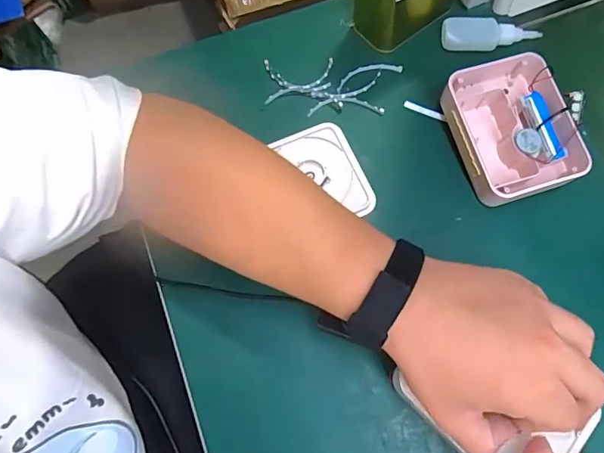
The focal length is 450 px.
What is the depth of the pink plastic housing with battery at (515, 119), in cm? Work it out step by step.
Opposite edges: (487, 62), (540, 192)
Actual size ≈ 13.5 cm
Size in the image = √((540 − 487)² + (192 − 62)²) = 140 px
Distance = focal length × actual size / size in the image = 450 × 13.5 / 140 = 43.4 cm
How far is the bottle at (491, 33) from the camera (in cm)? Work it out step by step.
Opposite edges: (440, 35), (541, 35)
Actual size ≈ 11.1 cm
Size in the image = 541 − 440 = 101 px
Distance = focal length × actual size / size in the image = 450 × 11.1 / 101 = 49.5 cm
